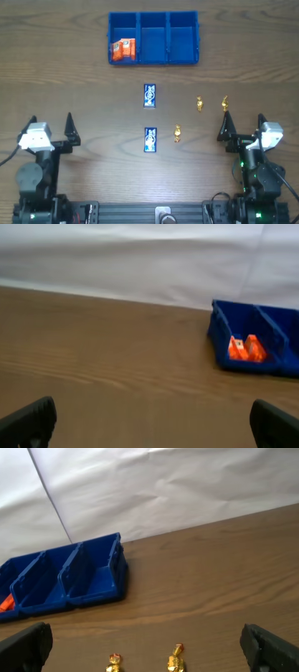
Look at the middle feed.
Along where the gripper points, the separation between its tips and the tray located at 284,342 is 24.1 cm.
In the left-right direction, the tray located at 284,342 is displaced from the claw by 21.3 cm to the right.
